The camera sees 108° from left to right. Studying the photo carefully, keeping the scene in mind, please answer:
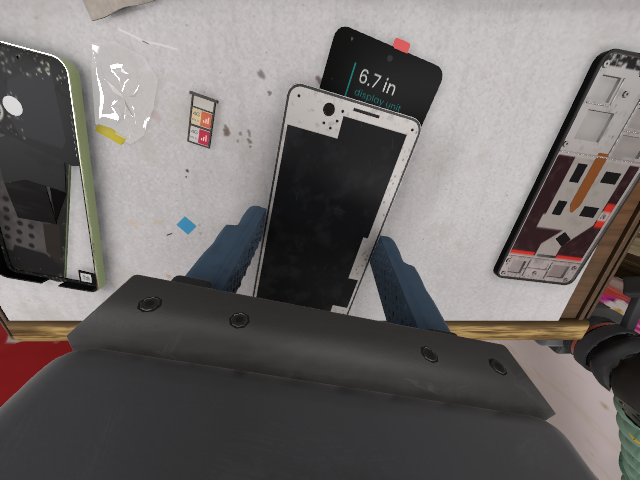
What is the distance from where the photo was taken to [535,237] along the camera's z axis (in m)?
0.19

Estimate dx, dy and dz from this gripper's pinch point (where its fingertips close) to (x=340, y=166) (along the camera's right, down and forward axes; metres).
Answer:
(0.011, -0.038, -0.023)

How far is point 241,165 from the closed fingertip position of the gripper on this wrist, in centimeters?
7.6

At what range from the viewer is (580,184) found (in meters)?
0.17

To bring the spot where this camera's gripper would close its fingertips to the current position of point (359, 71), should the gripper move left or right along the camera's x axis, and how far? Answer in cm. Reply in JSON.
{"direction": "right", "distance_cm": 2.4}

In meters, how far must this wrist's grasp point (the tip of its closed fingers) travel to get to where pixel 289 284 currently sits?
0.04

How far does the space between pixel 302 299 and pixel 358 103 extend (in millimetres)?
127

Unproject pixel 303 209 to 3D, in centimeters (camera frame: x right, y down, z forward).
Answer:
(-1.0, -1.8, 14.0)

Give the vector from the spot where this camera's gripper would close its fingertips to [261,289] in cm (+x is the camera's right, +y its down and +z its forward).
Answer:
(-4.2, 3.8, 1.2)

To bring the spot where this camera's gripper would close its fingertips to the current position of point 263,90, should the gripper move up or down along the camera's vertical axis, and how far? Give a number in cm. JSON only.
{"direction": "up", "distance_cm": 9.2}

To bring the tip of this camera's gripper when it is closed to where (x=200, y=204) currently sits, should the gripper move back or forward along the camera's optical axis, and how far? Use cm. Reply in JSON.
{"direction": "forward", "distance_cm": 2.4}

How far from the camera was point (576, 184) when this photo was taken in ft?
0.57

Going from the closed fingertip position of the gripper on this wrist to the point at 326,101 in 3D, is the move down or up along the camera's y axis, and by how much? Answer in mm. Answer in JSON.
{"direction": "up", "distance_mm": 66}

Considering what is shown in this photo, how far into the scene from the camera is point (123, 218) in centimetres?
17.9

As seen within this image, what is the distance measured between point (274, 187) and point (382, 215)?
67 millimetres

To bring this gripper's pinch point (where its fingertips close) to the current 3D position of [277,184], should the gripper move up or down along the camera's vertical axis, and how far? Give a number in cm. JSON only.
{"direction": "up", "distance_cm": 2.8}

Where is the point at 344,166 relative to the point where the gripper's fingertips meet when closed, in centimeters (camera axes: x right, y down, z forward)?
(1.3, -3.8, -2.3)

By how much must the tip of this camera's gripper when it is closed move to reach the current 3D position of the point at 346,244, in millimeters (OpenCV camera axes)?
(17, 6, -2)

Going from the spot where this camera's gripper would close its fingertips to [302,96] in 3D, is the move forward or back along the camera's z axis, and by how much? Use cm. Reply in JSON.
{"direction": "back", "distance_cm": 3.7}

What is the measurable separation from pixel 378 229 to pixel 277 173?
70 mm
